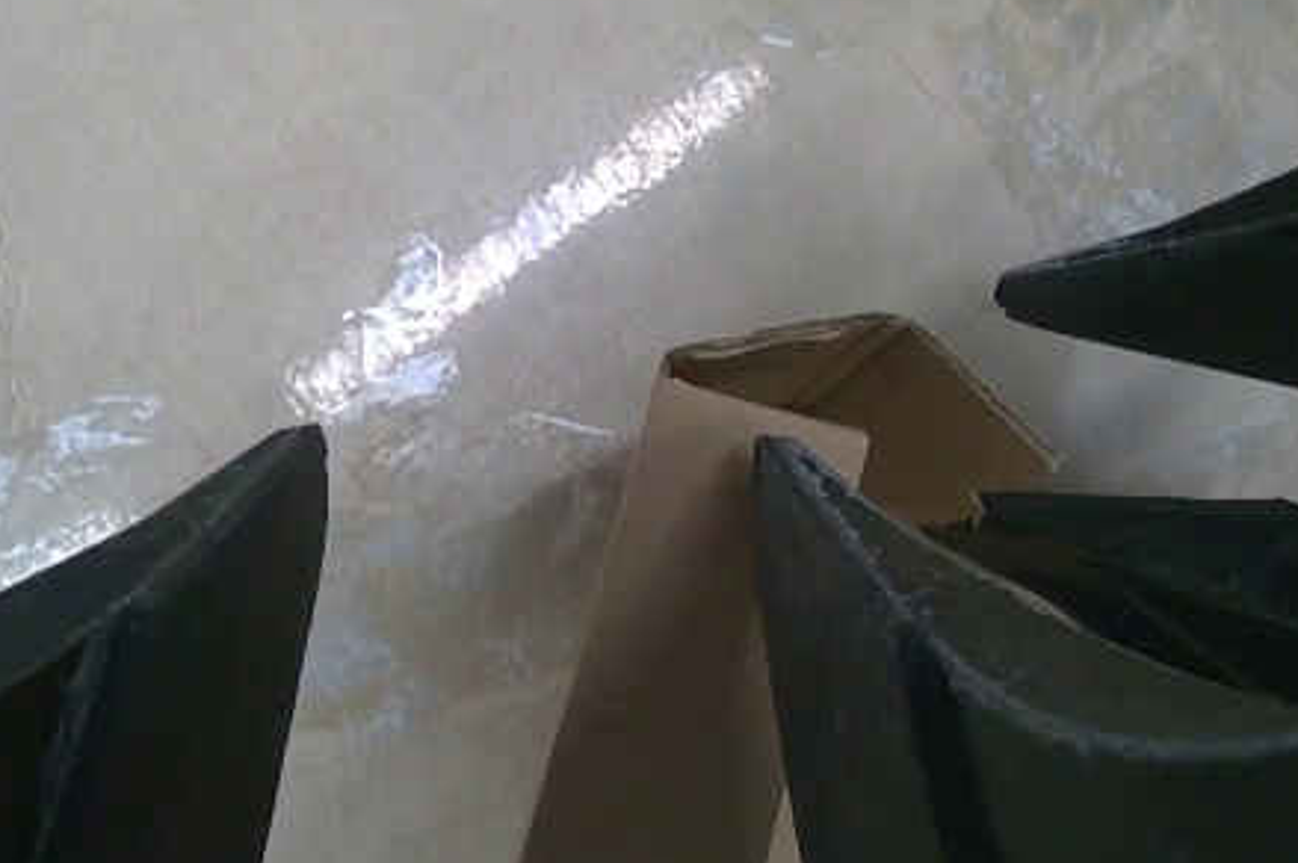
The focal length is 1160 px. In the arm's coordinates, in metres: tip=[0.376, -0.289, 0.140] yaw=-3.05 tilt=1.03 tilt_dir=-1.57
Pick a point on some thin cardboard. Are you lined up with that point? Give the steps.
Thin cardboard: pixel (660, 820)
Going straight down, the gripper lands at: (478, 469)
Offset right in the image: about 0.018 m
Offset up in the image: about -0.046 m
Image right, in the arm's axes = (cos(yaw), sin(yaw)) = (cos(-3.05), sin(-3.05)) = (-0.996, -0.091)
Image up, in the arm's axes = (-sin(yaw), cos(yaw)) = (0.091, -0.996)
Move = offset right * image right + offset up * image up = 0.018 * (-0.996, -0.091) + (-0.046) * (0.091, -0.996) = (-0.022, 0.044) m
Goal = tip + move = (0.376, -0.289) + (-0.022, 0.044) = (0.354, -0.245) m
Length of the move = sqrt((-0.022)^2 + 0.044^2) = 0.049 m
Lined up (within 0.02 m)? 0.049 >= 0.02, so no
